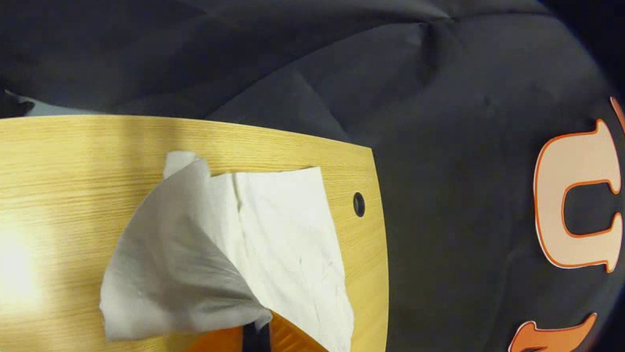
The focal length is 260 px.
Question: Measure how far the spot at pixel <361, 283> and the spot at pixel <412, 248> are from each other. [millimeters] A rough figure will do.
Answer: 181

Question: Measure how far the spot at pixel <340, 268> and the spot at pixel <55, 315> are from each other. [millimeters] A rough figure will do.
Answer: 435

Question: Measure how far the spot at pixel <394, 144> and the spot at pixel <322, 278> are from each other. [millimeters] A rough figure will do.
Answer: 425

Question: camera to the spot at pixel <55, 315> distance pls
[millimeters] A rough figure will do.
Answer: 97

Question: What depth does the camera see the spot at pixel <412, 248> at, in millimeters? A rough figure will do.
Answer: 596

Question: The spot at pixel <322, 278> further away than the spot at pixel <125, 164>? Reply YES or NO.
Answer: YES

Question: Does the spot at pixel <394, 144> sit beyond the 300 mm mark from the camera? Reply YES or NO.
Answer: YES

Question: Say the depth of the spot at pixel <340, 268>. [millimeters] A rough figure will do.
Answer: 434

